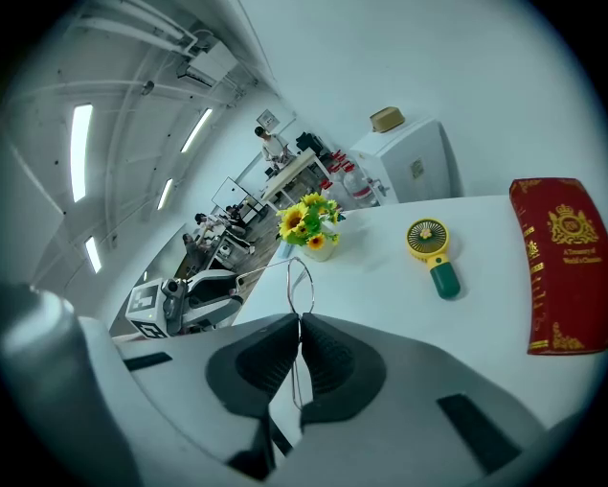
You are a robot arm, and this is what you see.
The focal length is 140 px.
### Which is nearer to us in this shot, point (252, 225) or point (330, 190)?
Point (330, 190)

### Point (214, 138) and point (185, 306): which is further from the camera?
Point (214, 138)

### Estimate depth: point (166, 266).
4.3m

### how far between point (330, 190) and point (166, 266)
6.5m

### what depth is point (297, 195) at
3.7m

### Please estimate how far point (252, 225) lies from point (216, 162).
2.6m

